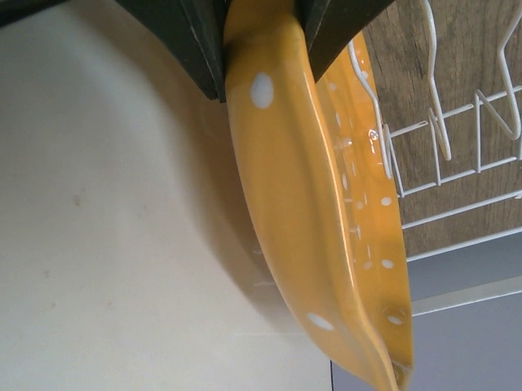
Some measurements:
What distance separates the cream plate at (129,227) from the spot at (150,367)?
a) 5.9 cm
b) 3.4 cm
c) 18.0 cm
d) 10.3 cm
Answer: b) 3.4 cm
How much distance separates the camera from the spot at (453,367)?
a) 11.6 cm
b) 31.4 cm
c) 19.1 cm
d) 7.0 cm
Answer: b) 31.4 cm
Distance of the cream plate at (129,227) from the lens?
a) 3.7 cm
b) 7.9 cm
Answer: b) 7.9 cm
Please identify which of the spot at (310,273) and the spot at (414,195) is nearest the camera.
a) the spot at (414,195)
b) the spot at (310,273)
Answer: b) the spot at (310,273)
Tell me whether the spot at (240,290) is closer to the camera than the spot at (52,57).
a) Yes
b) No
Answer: b) No
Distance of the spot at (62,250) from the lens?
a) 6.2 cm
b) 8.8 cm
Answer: a) 6.2 cm
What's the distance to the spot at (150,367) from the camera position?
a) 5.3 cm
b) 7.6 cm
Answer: b) 7.6 cm
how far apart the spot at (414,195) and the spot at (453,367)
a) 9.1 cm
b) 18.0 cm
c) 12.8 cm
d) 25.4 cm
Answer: b) 18.0 cm
